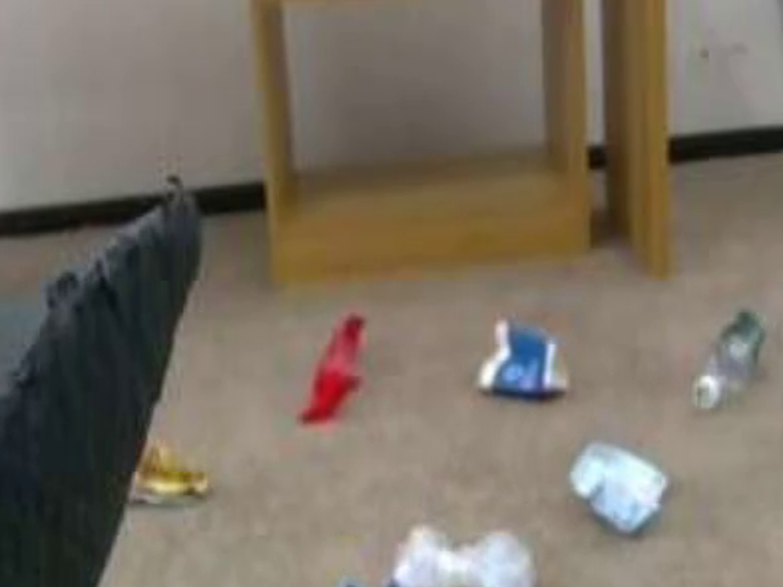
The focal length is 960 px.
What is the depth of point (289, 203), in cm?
179.5
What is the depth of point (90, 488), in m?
0.074
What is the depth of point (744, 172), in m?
2.173
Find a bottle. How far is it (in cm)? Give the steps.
Position in the image: (734, 355)
Endpoints: (710, 409), (754, 315)
Size in the image = sqrt((754 - 710)**2 + (409 - 315)**2) = 104 px
Real size ~ 14.4 cm
Distance from the camera = focal length * real size / size in the image = 960 * 14.4 / 104 = 132.9 cm
